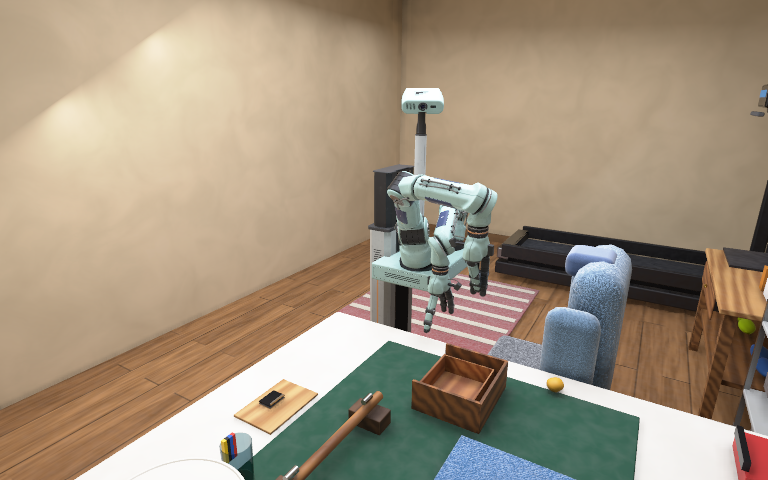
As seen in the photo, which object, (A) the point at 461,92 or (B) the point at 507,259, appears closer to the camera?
(B) the point at 507,259

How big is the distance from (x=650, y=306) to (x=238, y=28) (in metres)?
3.876

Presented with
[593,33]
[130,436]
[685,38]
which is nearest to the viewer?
[130,436]

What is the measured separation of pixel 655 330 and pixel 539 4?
325.3 cm

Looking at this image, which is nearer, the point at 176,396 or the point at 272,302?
the point at 176,396

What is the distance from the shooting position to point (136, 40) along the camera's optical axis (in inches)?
108.64

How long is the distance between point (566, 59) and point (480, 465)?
4463mm

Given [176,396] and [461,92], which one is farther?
[461,92]

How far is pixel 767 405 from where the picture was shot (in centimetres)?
184.7

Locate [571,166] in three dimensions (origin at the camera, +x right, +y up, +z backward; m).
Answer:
(1.949, 0.764, -4.772)

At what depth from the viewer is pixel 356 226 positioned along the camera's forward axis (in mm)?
5175

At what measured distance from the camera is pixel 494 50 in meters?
4.873

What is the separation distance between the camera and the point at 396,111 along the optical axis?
553.2cm

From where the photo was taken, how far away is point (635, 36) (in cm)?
421.0

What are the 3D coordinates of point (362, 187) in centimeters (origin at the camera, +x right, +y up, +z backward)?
(-24.1, 58.9, -515.4)

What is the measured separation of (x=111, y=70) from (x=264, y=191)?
1451mm

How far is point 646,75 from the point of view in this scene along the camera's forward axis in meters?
4.242

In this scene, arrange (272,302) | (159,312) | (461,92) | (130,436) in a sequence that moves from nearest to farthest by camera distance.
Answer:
(130,436), (159,312), (272,302), (461,92)

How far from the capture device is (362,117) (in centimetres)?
493.5

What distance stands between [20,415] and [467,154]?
4512 mm

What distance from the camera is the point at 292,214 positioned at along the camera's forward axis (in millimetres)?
4214

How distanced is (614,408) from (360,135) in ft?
13.389

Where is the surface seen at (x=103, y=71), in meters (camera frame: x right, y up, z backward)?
(-1.606, 0.965, -2.628)
